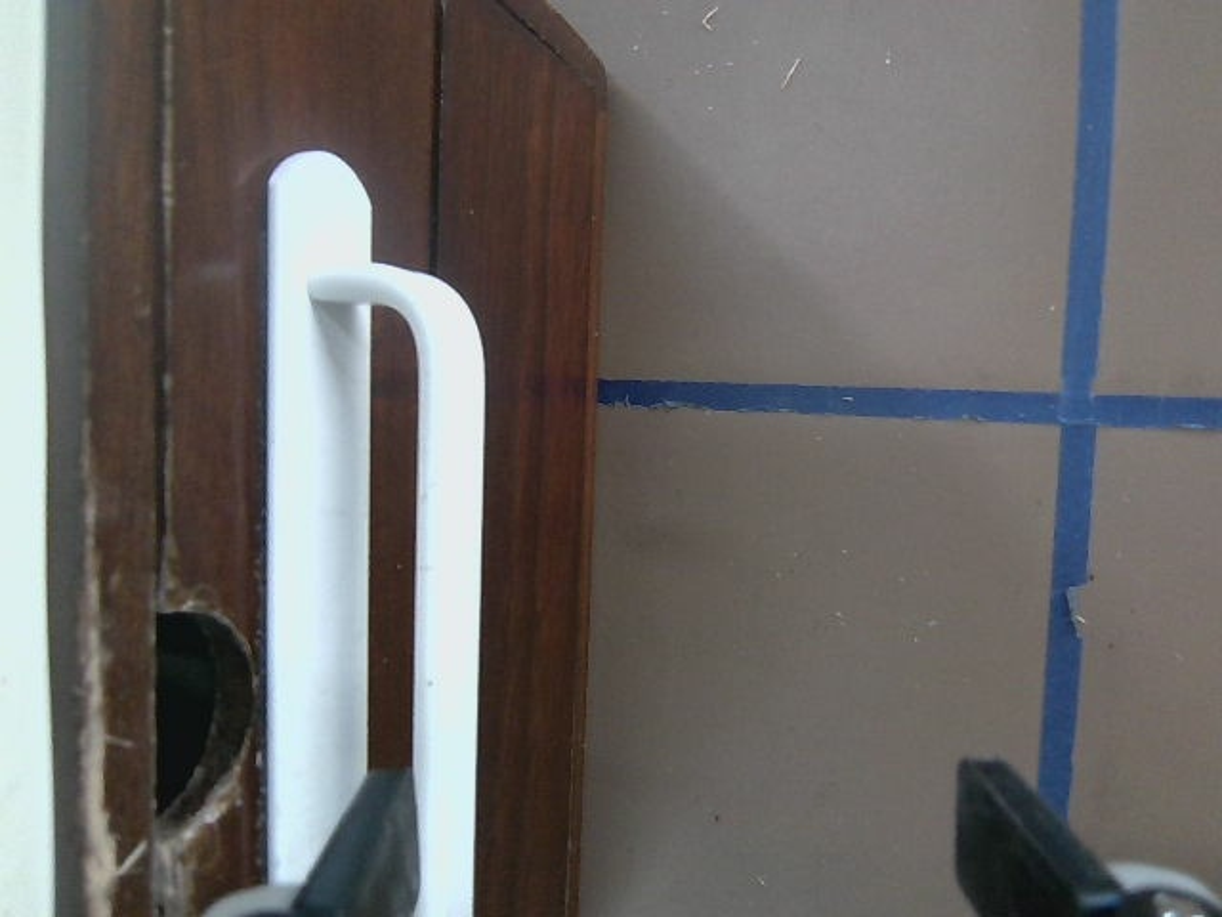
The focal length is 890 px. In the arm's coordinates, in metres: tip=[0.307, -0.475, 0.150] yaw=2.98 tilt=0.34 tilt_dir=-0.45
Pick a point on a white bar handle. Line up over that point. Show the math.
White bar handle: pixel (316, 765)
Where the gripper would land: (797, 624)
Gap right in the image ≈ -0.069 m
Gap up in the image ≈ 0.001 m
Image right, in the arm's axes = (cos(yaw), sin(yaw)) = (cos(2.98), sin(2.98)) = (-0.987, 0.161)
Image up, in the arm's axes = (-sin(yaw), cos(yaw)) = (-0.161, -0.987)
Move = gap right × image right + gap up × image up = -0.069 × (-0.987, 0.161) + 0.001 × (-0.161, -0.987) = (0.068, -0.012) m
Target = tip + move = (0.307, -0.475) + (0.068, -0.012) = (0.375, -0.487) m
Distance to move = √(0.068² + (-0.012)²) = 0.069 m
Lined up already (within 0.02 m)? 0.069 ≥ 0.02, so no
